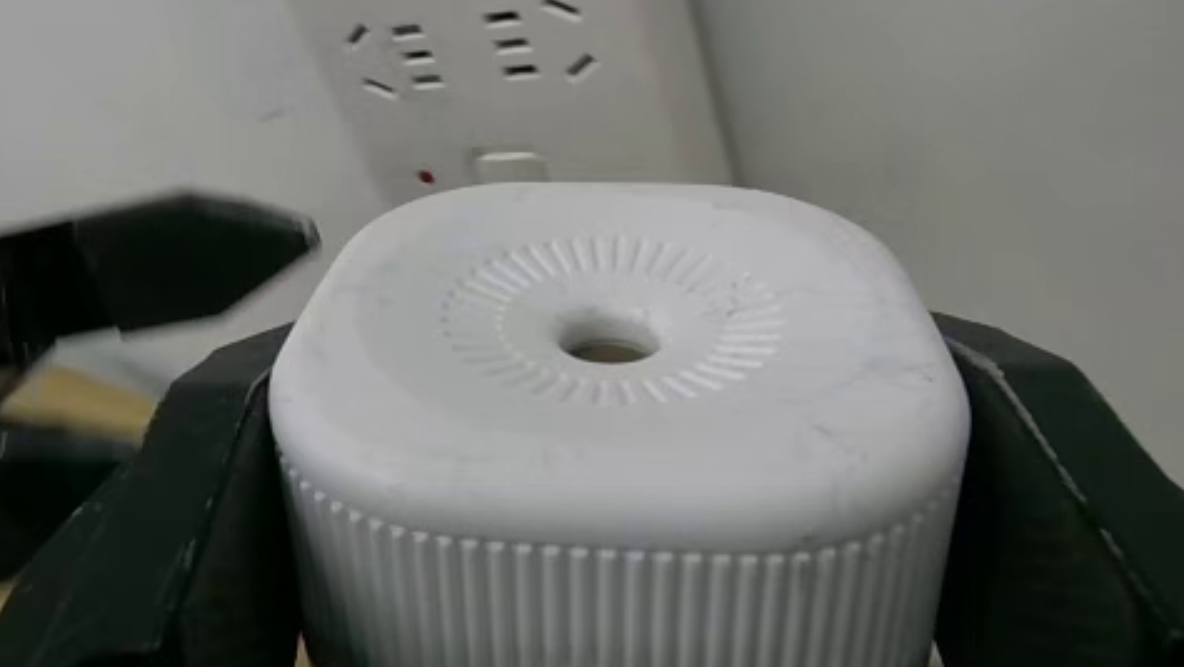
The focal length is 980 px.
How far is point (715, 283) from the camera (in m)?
0.095
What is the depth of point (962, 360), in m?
0.083
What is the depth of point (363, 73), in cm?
23.8
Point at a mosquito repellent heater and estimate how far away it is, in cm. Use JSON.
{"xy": [625, 440], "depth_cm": 6.8}
